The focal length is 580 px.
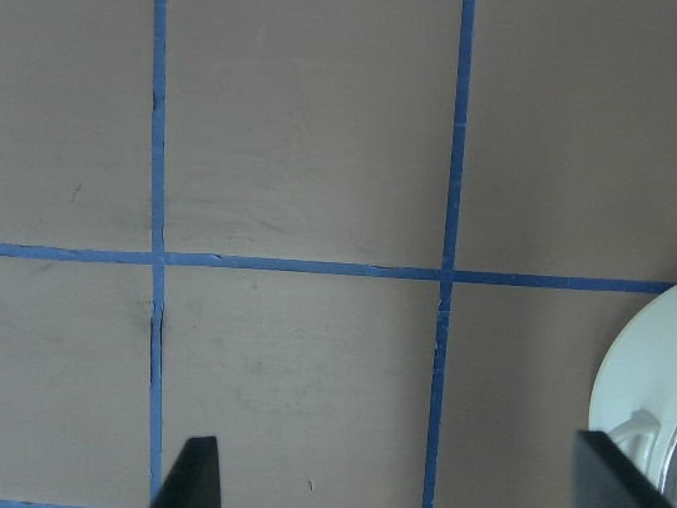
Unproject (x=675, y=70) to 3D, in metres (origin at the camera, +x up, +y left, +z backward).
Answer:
(0.140, -0.258, -0.435)

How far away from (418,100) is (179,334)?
0.276 m

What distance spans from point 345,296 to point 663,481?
9.96 inches

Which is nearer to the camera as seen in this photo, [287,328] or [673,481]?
[673,481]

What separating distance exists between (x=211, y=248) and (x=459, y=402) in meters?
0.244

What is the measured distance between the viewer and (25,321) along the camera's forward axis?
0.503m

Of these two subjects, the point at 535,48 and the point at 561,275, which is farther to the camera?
the point at 561,275

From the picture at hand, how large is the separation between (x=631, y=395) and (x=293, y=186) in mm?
291

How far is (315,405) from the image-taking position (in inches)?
19.68

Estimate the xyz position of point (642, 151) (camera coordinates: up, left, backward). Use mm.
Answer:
(80, -237, -446)

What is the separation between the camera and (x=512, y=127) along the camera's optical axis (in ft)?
1.475

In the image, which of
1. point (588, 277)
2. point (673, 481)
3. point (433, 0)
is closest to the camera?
point (673, 481)

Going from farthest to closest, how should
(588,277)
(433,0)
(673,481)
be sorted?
(588,277)
(433,0)
(673,481)

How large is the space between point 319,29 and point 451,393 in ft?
1.033

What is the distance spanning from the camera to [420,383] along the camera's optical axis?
491mm

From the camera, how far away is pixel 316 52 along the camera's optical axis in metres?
0.449

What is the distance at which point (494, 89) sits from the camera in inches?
17.54

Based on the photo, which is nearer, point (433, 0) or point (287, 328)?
point (433, 0)

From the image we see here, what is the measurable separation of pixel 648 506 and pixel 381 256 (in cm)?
36.6

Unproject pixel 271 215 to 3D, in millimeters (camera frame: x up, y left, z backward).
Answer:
(32, 55, -474)

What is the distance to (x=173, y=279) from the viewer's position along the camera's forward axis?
488mm

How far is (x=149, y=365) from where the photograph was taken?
0.503 metres

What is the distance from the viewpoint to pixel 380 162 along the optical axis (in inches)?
18.14
